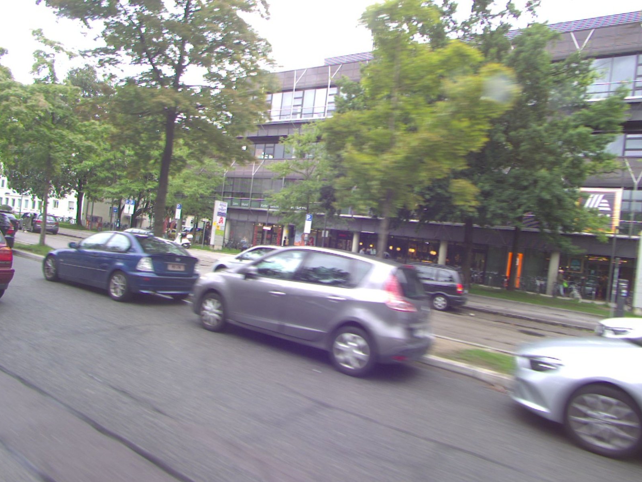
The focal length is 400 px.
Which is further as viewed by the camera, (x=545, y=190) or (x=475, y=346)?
(x=545, y=190)

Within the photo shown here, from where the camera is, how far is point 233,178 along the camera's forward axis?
1694 inches

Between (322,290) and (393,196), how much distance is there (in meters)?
3.65

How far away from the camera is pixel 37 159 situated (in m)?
15.7

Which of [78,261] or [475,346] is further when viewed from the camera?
[78,261]

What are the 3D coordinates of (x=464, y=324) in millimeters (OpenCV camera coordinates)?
(4321, 2417, 11814)

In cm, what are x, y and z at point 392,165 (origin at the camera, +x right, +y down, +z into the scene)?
(138, -139, 767)

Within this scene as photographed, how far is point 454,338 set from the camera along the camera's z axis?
9.19 meters

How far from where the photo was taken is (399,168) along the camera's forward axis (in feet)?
27.0

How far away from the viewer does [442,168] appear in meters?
7.21

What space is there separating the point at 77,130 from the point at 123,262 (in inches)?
457

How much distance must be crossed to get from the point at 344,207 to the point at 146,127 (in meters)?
6.79

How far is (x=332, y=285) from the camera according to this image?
5.57 metres

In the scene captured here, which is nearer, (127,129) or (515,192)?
(127,129)

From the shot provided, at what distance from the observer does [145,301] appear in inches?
339

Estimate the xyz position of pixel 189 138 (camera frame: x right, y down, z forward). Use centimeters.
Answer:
(-452, -337, 1379)

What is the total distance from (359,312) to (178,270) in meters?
4.88

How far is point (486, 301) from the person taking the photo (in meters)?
18.0

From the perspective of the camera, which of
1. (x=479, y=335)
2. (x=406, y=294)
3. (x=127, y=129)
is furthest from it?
(x=127, y=129)

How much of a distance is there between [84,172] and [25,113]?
2948 centimetres

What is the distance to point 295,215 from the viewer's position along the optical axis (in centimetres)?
2823

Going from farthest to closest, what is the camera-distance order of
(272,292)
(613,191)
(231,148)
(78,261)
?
(613,191) > (231,148) > (78,261) > (272,292)

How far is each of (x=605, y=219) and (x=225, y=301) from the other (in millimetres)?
21803
